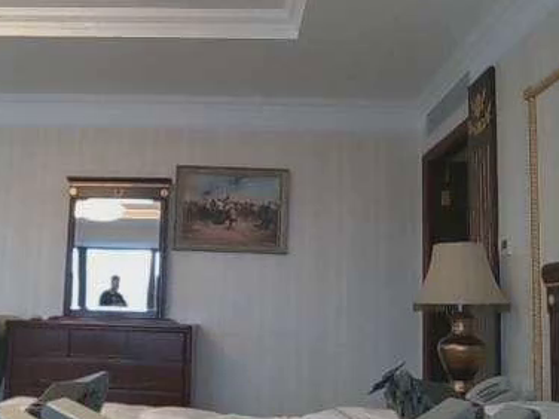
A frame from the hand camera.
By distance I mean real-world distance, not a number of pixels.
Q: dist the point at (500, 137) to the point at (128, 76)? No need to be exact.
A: 235 cm
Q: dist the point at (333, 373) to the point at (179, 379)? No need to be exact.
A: 115 cm
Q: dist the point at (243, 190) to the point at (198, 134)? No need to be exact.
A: 54 cm
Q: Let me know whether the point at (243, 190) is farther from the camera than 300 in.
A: no
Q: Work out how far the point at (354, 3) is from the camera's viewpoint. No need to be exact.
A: 308 cm
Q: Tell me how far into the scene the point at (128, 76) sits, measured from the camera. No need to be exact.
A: 392 cm
